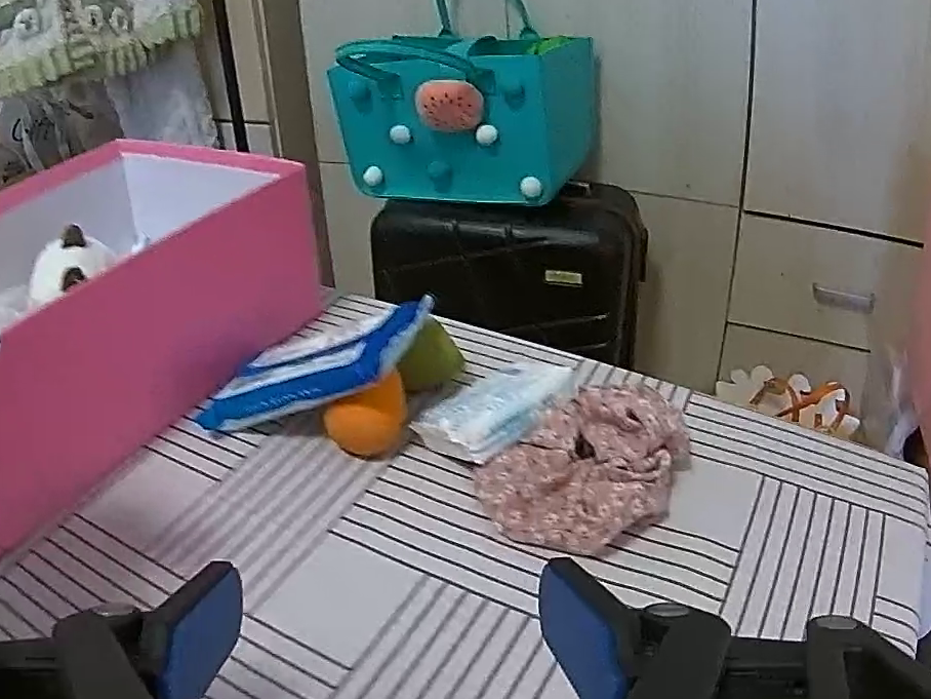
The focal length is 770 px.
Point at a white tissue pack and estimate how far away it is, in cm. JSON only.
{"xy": [493, 406], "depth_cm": 38.4}
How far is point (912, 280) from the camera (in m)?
0.922
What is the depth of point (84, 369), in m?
0.375
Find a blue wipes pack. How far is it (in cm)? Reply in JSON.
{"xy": [329, 363], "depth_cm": 38.7}
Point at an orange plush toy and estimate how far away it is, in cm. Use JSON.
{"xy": [363, 417], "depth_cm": 38.8}
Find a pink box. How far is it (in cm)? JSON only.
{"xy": [107, 349], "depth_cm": 38.3}
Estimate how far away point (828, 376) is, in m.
1.074
